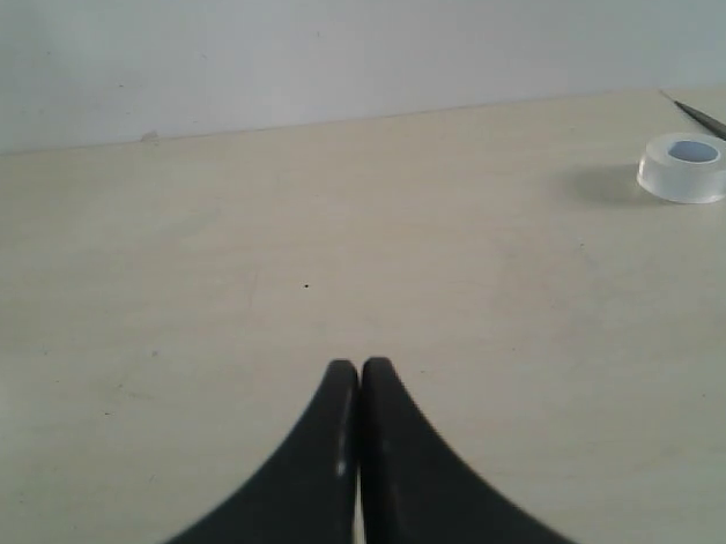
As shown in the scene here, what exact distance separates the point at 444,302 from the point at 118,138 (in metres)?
0.50

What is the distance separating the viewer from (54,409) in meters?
0.36

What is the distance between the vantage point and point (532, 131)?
2.060 ft

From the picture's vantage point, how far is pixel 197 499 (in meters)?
0.31

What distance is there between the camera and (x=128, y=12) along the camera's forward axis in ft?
1.99

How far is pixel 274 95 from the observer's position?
673 millimetres

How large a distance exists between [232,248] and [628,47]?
0.50m

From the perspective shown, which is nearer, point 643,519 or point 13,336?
point 643,519

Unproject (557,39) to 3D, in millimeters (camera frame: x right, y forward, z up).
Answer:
(220, 638, 263)

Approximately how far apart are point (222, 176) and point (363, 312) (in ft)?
0.92

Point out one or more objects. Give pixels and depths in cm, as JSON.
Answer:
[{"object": "beige table", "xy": [341, 225], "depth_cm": 50.7}]

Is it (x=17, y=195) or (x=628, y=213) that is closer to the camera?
(x=628, y=213)

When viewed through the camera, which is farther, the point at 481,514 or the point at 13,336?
the point at 13,336

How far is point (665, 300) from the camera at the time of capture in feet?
1.29

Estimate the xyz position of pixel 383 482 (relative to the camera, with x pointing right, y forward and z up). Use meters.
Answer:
(0.003, 0.077, -0.028)

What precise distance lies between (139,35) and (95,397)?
43.2cm

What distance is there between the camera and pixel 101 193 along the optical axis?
598 mm

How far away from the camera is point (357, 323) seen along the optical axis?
402mm
